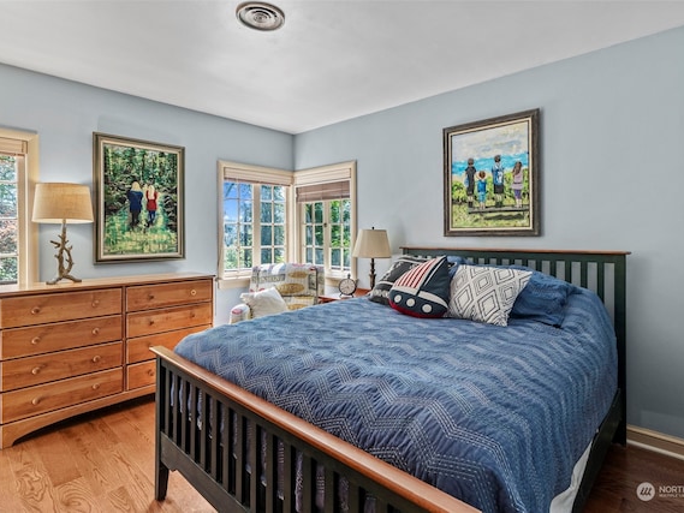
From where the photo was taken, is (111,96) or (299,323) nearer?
(299,323)

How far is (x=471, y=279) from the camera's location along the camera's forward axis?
2357mm

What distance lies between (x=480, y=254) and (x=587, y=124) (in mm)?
1088

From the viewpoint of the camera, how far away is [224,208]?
13.2 ft

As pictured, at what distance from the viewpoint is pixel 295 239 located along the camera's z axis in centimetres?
463

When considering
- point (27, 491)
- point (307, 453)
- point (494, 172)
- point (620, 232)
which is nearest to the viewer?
point (307, 453)

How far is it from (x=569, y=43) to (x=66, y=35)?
9.87 ft

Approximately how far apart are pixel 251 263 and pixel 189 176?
1.10 meters

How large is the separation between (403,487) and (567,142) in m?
2.59

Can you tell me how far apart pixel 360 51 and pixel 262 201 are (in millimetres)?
2227

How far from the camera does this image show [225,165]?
3.94 meters

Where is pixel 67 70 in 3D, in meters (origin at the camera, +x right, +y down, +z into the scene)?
(-1.93, -1.31, 2.83)

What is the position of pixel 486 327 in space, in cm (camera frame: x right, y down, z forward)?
(75, 37, 208)

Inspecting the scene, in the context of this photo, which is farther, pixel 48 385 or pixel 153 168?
pixel 153 168

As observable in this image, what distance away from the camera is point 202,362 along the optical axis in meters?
1.75

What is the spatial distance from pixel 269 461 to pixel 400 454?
1.51 ft

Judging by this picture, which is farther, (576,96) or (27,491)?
(576,96)

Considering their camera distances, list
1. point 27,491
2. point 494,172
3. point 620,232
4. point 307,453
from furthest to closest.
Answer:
point 494,172
point 620,232
point 27,491
point 307,453

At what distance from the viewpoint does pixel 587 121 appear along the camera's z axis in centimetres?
260

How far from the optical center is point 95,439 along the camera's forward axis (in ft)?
8.25

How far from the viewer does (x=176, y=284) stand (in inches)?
123

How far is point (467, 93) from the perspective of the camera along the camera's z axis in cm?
317

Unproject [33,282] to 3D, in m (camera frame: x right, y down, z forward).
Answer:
(-2.18, 0.19, 2.83)
